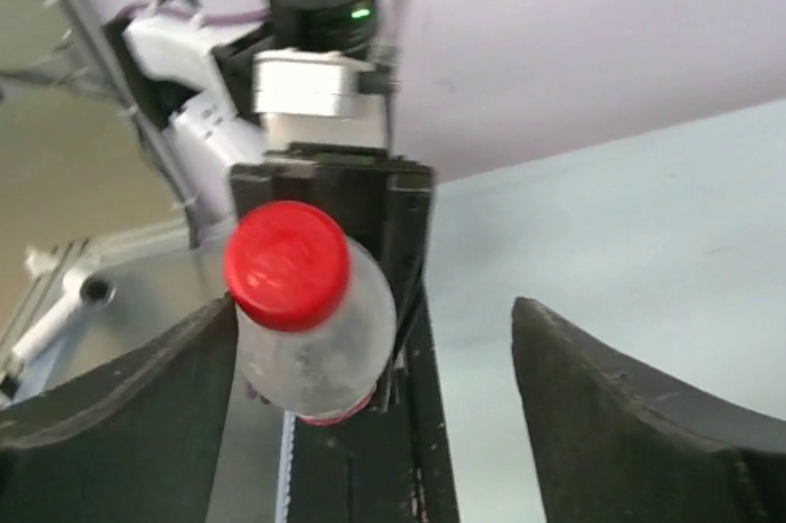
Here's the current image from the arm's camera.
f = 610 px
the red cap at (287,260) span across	0.03 metres
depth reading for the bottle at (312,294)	0.15 metres
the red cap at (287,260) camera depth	0.15 metres
